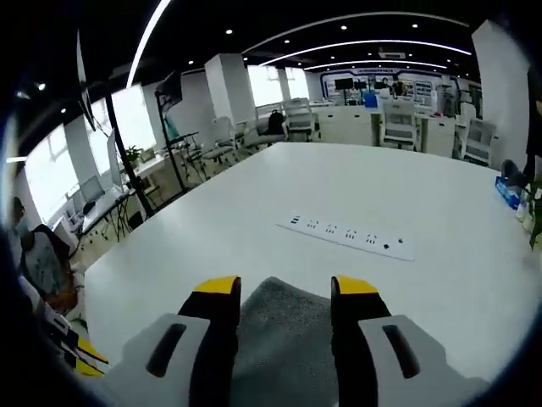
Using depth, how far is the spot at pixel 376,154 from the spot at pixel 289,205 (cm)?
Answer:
46.1
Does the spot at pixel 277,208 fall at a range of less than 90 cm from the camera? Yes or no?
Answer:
Yes.
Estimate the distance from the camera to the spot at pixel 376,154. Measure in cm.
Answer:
64.4
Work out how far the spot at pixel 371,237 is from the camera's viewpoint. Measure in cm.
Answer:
30.1
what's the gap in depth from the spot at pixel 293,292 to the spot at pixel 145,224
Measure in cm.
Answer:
26.3
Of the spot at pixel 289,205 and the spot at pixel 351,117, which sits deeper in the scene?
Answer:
spot at pixel 351,117
